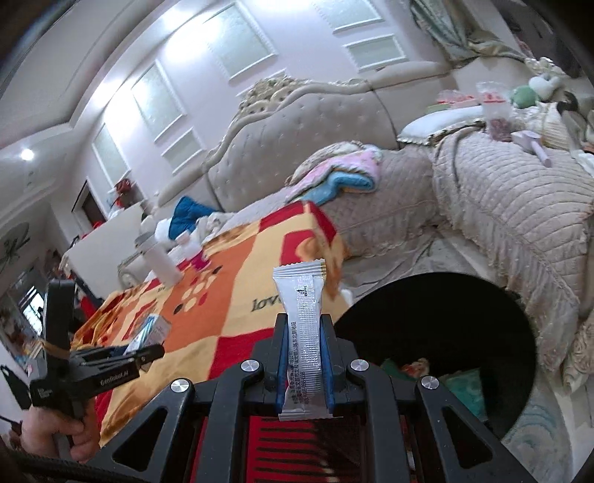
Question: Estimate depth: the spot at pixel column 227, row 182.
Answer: approx. 169.8 cm

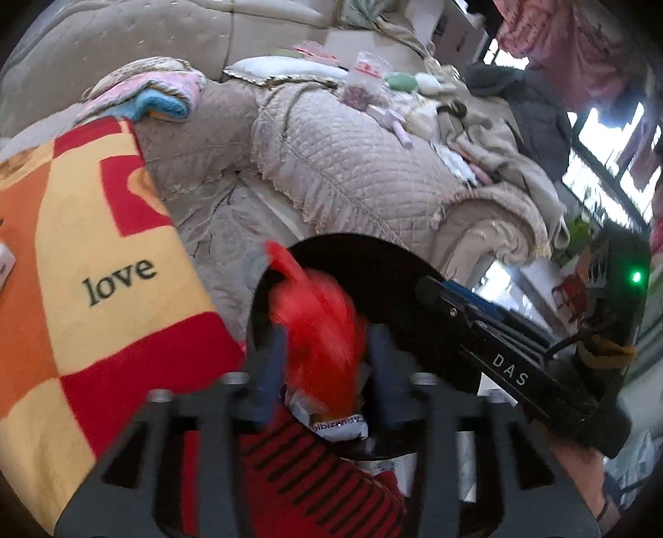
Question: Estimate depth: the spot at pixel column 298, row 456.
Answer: approx. 10.4 cm

